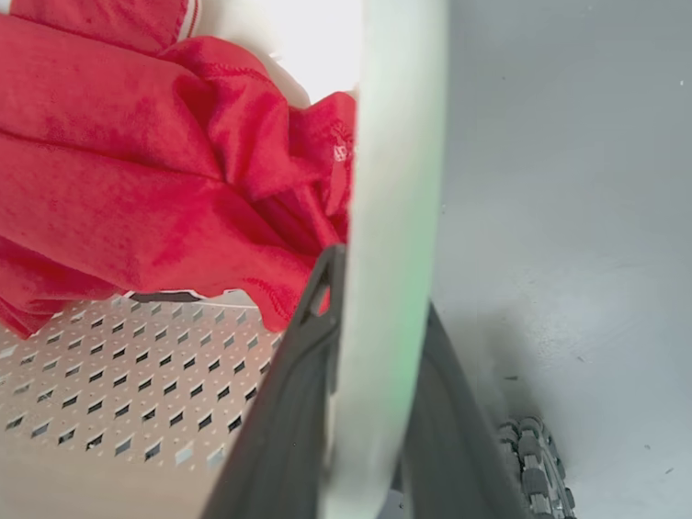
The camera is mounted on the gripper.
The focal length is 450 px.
<question>What's the distance to the surface at 39,212 from the camera position in cm? Format: JSON</question>
<answer>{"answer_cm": 17.2}</answer>
<question>In this photo, does the surface at 521,372 lie less than 30 cm from the point the shot was taken from? Format: JSON</question>
<answer>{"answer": false}</answer>
<question>Camera-to-surface at 298,268 range in cm? Format: JSON</question>
<answer>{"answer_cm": 18.7}</answer>
<question>i need the depth for the surface at 660,388
[cm] Format: JSON</question>
<answer>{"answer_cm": 40.4}</answer>
